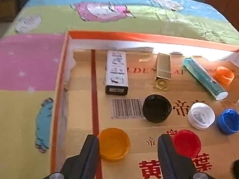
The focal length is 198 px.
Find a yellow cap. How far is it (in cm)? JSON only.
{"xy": [114, 143], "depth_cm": 17.6}
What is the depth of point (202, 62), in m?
0.306
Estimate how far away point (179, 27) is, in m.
0.391
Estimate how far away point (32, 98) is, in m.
0.204
